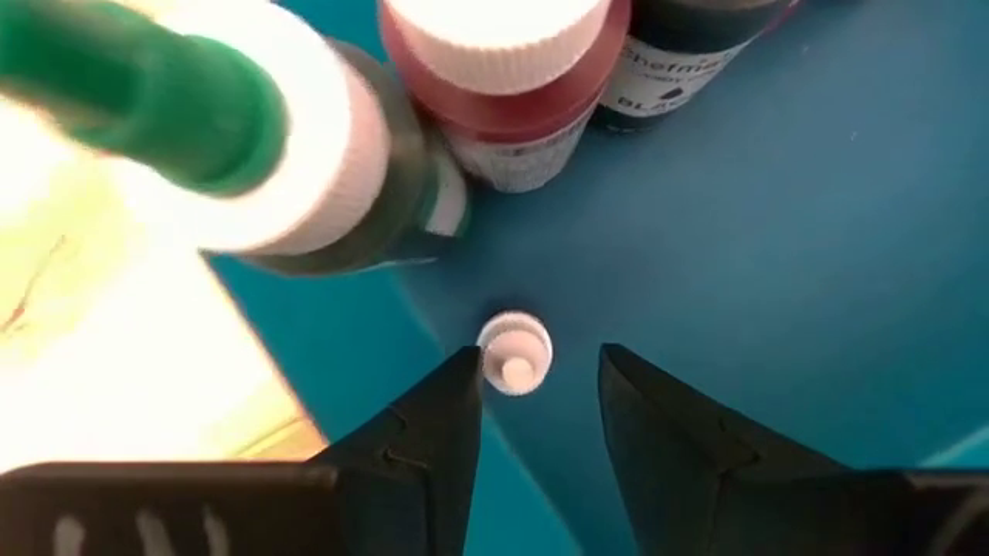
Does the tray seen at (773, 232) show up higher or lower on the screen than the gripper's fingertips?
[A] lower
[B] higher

B

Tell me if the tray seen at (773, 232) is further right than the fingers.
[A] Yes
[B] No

A

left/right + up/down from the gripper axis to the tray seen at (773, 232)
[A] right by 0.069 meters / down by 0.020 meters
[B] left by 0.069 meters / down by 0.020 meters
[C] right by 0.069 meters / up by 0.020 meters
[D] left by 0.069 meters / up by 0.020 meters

C

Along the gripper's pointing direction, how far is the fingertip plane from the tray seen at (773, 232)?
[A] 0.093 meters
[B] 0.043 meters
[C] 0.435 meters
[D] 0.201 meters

B

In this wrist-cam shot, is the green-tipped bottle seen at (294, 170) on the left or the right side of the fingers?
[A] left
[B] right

A

